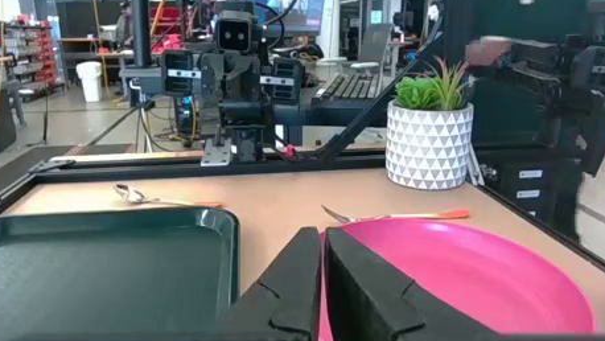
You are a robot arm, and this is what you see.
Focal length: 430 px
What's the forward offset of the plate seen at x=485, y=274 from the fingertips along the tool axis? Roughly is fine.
11 inches
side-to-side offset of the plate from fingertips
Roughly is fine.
right: 8 inches
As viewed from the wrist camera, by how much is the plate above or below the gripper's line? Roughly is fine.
down: 7 inches
